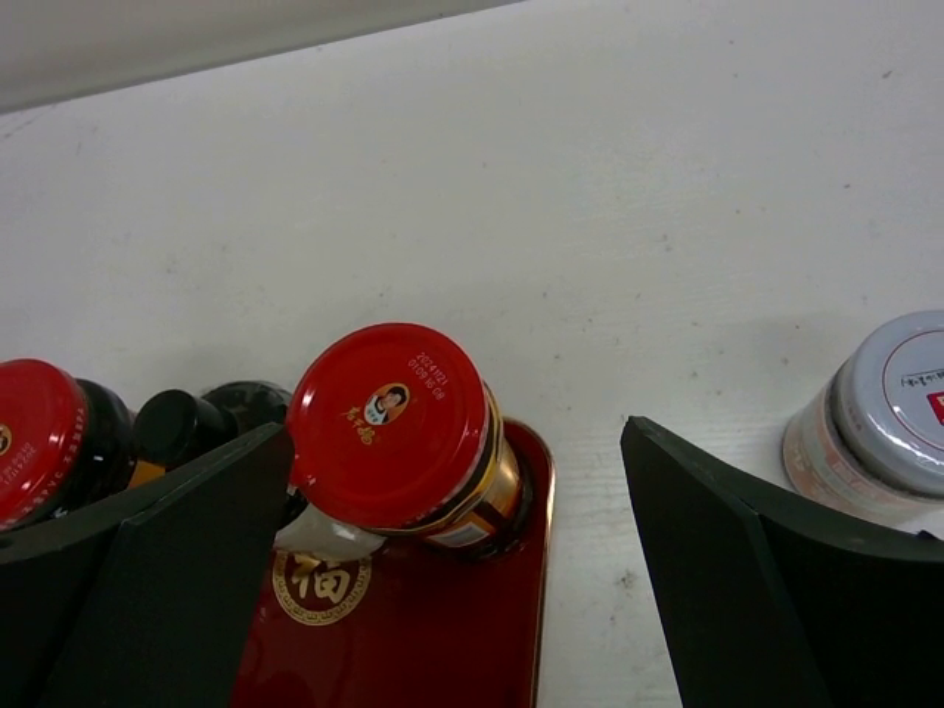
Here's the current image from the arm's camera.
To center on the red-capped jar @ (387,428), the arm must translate left.
